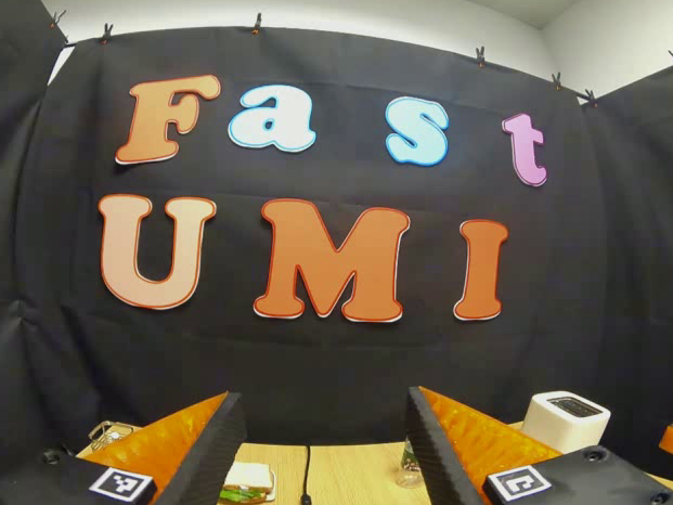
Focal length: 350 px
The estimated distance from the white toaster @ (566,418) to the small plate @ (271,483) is 23.8 inches.
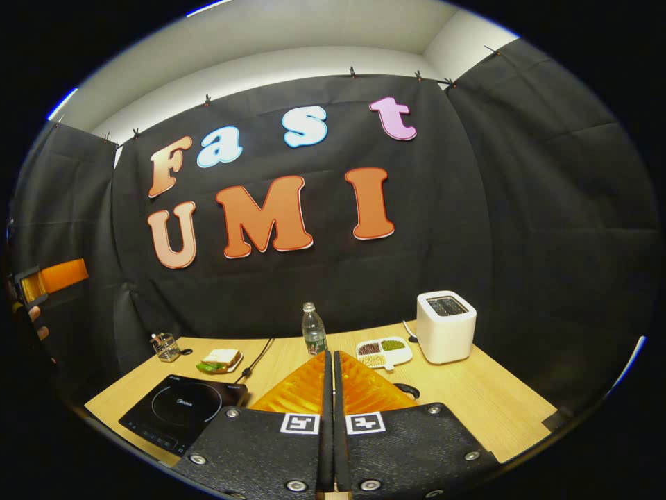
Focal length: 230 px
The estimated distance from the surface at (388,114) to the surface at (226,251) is 37.0 inches.
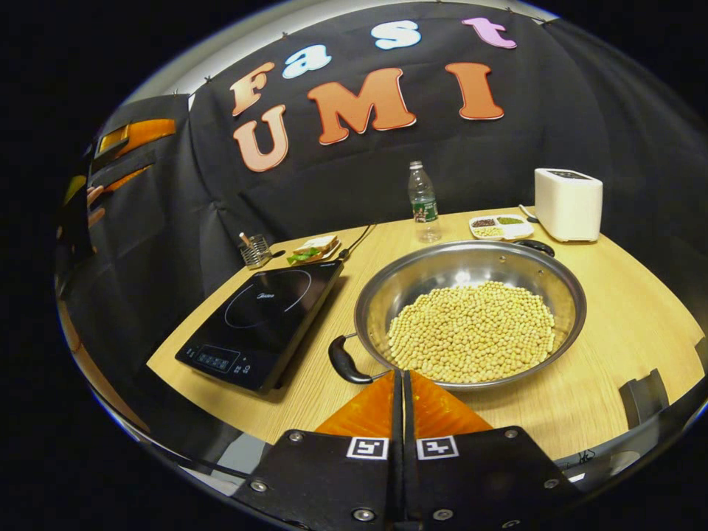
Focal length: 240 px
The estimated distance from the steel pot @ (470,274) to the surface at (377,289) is 5.7 inches.
